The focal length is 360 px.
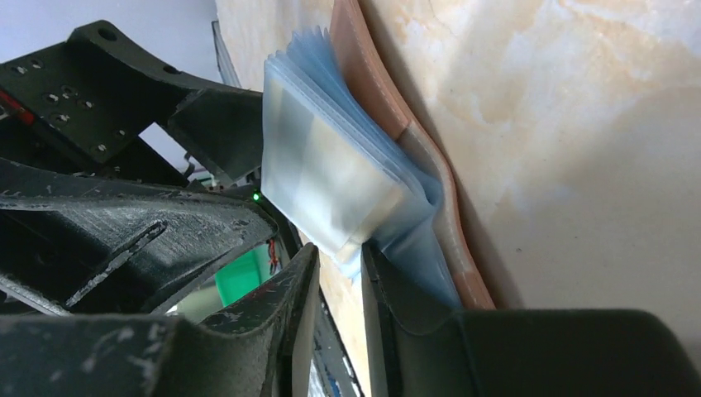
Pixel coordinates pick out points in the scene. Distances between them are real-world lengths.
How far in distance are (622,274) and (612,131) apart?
0.02 meters

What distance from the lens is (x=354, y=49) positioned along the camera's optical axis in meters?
0.12

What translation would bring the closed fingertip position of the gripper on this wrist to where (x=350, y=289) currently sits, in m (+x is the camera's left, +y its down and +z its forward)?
(-0.004, 0.032, 0.060)

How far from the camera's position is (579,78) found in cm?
5.9

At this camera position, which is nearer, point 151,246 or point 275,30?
point 151,246

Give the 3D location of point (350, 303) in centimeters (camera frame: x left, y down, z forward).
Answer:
(0.0, 6.2, 21.7)

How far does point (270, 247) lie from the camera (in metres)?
0.38

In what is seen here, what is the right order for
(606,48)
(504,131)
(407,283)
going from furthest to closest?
(407,283) → (504,131) → (606,48)

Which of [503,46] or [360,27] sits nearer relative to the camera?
[503,46]

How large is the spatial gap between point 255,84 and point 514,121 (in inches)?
11.68

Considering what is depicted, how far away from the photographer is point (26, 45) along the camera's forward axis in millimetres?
440

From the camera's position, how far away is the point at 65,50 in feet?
0.54

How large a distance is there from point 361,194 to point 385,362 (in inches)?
2.32

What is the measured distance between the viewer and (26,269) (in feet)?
0.38

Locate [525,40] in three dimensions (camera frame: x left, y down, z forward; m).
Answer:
(-0.033, -0.030, 0.066)

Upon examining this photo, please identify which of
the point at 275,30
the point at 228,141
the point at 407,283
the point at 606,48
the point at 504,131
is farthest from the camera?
the point at 275,30

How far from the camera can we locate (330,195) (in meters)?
0.13

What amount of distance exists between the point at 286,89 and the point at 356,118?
0.082 feet

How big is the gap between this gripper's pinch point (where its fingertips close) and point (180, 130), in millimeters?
106

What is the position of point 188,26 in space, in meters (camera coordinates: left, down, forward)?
(0.231, -0.248, 0.503)

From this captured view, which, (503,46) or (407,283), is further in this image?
(407,283)

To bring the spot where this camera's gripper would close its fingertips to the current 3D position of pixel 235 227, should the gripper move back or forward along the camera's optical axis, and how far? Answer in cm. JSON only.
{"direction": "back", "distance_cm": 3.7}

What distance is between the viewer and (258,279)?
28.59 inches

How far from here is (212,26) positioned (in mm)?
514

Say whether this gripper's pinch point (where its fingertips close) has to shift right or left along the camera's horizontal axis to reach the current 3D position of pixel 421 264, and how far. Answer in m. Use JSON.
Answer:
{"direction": "right", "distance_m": 0.025}

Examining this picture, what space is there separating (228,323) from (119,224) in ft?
0.22

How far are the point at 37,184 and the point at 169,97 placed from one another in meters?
0.08
